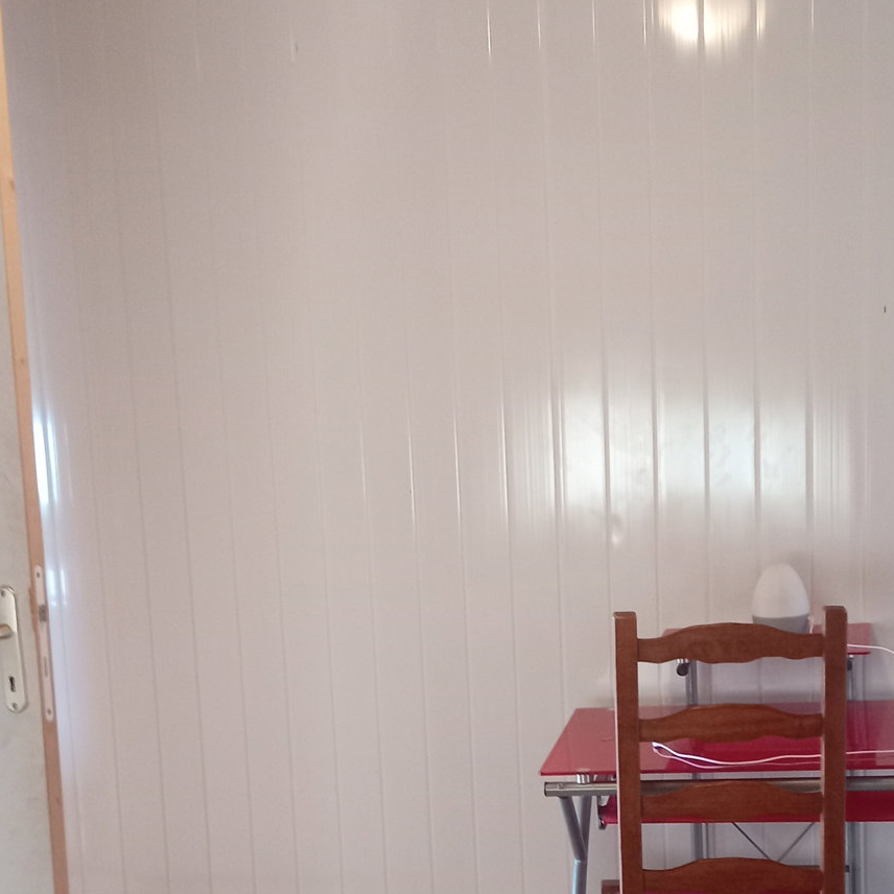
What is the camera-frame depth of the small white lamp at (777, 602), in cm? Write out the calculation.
Edges: (783, 563), (783, 631)
True size across the line of sight ≈ 12.7 cm
Size in the image = 631 - 563 = 68 px
Focal length ≈ 1740 px
Depth = focal length * true size / size in the image = 1740 * 12.7 / 68 = 325.0 cm
